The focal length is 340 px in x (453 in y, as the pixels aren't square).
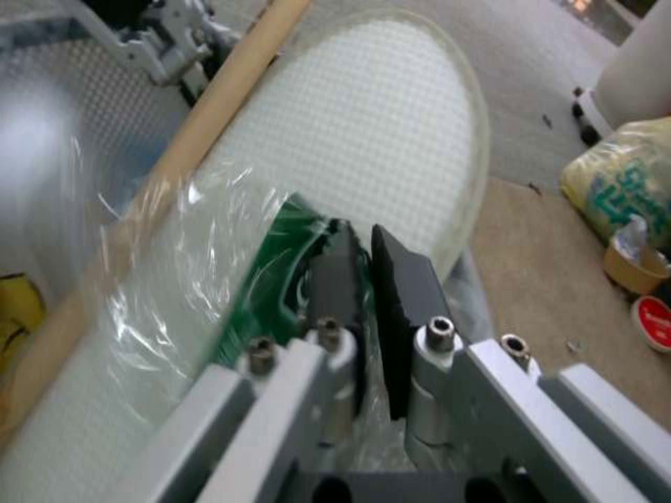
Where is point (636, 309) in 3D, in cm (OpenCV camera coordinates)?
(80.5, 11.8, 89.8)

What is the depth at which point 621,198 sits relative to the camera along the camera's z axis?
983 millimetres

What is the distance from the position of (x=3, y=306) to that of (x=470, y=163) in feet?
0.651

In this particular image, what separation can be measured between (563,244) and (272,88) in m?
1.034

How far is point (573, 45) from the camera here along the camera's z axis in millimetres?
2517

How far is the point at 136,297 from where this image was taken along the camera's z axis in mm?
142

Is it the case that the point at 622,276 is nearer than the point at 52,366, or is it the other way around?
the point at 52,366

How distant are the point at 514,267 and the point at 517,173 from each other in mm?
361

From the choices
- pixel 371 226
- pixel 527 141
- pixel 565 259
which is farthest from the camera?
pixel 527 141

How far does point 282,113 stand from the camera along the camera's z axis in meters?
0.146

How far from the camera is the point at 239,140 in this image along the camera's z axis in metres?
0.147

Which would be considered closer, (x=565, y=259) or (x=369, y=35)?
(x=369, y=35)

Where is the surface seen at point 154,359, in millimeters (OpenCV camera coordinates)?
(-73, 33, 135)

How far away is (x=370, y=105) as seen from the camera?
0.459ft

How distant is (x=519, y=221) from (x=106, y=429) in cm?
96.7

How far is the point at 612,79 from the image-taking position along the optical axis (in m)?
1.410

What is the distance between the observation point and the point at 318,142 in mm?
139

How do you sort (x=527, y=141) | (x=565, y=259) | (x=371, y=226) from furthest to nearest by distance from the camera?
(x=527, y=141) > (x=565, y=259) > (x=371, y=226)

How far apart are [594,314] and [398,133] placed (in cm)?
94.6

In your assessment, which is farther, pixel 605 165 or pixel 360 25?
pixel 605 165

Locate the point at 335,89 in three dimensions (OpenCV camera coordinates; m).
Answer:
(0.000, -0.052, 0.145)

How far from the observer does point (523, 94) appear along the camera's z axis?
1.436m

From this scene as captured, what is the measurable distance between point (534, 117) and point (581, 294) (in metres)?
0.710
